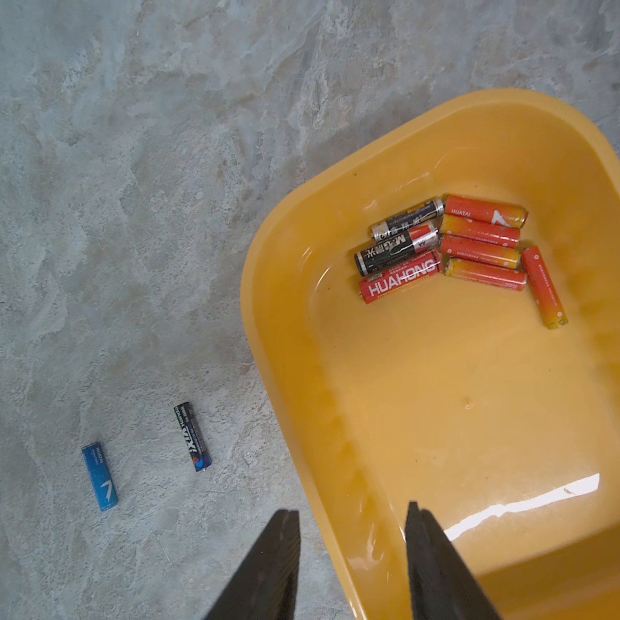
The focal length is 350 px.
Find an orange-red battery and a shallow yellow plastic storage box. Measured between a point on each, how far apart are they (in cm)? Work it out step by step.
Orange-red battery: pixel (500, 235), depth ≈ 19.0 cm
Shallow yellow plastic storage box: pixel (576, 446), depth ≈ 18.7 cm
Offset in the image plane ≈ 11.4 cm
Depth offset = 19.0 - 18.7 = 0.3 cm
Distance = √(offset in the image plane² + depth offset²) = √(11.4² + 0.3²) = 11.4 cm
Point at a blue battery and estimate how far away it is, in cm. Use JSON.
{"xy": [101, 476], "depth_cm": 23.2}
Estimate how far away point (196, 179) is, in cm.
23.1
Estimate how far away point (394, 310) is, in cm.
20.4
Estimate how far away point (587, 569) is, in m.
0.184
